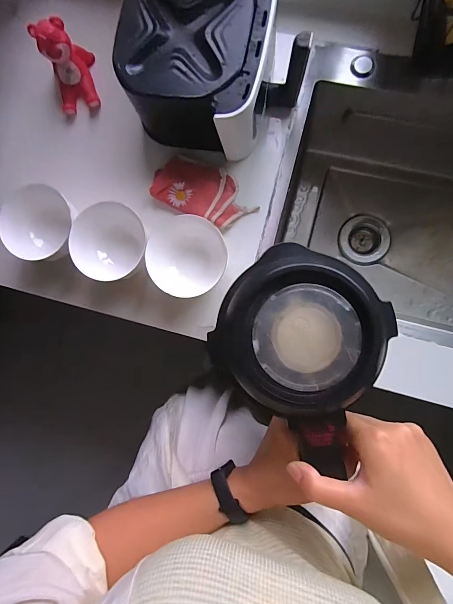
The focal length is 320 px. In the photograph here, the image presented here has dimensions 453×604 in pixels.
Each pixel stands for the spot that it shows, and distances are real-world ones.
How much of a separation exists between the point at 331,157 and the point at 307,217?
0.464 ft

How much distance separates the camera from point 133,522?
0.324 m

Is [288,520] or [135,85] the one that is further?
[135,85]

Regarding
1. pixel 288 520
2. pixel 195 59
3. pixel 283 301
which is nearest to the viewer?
pixel 283 301

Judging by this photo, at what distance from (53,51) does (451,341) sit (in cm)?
79.0

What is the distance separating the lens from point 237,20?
1.433 ft

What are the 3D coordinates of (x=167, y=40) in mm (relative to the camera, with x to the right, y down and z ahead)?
(-83, -365, 454)

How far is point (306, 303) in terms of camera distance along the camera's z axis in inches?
9.67

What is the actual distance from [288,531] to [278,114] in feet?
1.954

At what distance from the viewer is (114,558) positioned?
0.977 ft

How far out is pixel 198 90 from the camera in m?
0.440

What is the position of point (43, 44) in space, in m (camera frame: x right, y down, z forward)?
(-0.290, -0.409, 0.516)

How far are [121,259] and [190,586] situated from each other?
1.529 ft

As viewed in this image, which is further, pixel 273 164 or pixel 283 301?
pixel 273 164

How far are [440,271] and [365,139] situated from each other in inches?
13.52

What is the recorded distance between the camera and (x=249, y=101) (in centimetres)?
42.6

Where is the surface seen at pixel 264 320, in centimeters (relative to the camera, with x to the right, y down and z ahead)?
(2.9, 1.4, 24.7)

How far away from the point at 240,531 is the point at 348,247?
60.8 centimetres

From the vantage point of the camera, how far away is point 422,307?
70.6 centimetres

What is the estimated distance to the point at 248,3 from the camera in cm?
43.5

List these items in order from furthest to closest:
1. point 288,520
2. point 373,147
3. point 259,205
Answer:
point 373,147 > point 259,205 > point 288,520

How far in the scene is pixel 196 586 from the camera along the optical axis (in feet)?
0.668

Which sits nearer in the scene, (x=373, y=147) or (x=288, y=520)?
(x=288, y=520)
